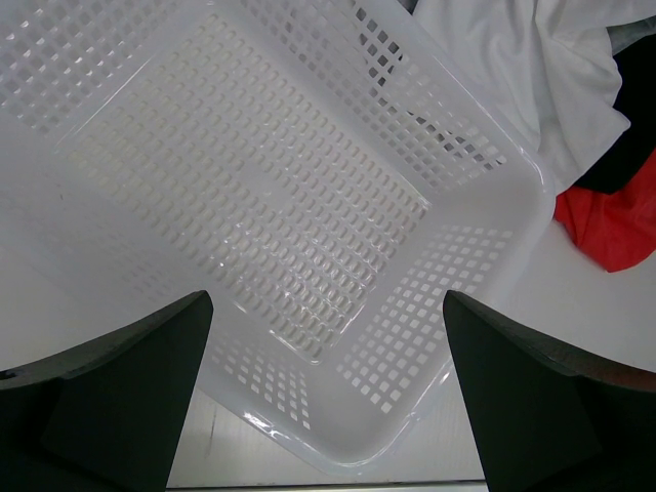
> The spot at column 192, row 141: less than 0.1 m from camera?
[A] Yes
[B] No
[B] No
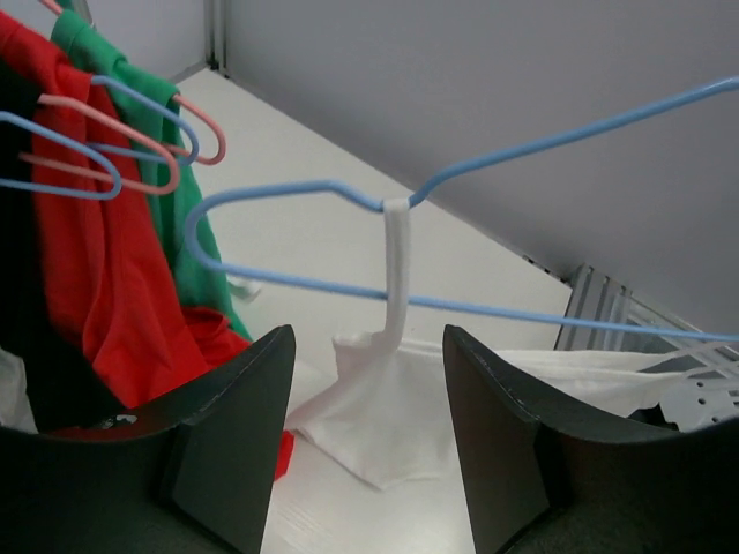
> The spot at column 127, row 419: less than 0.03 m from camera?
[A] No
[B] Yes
[A] No
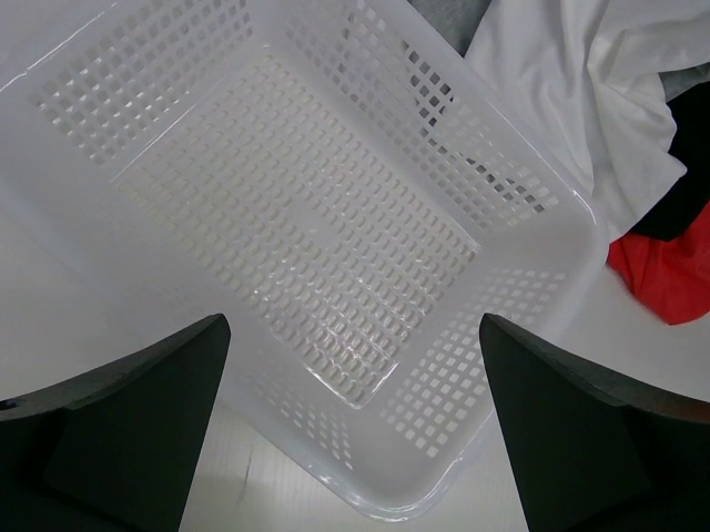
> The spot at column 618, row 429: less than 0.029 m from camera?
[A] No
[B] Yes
[A] No
